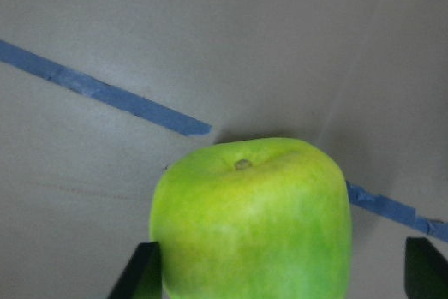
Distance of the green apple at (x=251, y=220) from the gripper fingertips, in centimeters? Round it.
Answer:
3
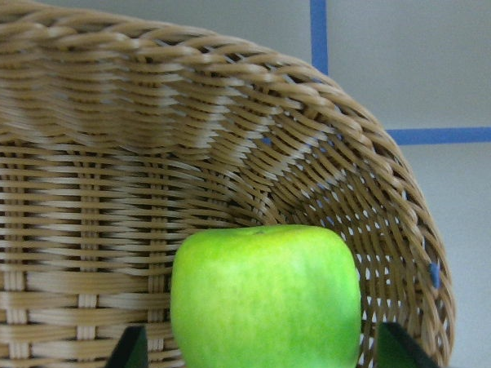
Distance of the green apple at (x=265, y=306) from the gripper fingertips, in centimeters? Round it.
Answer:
2
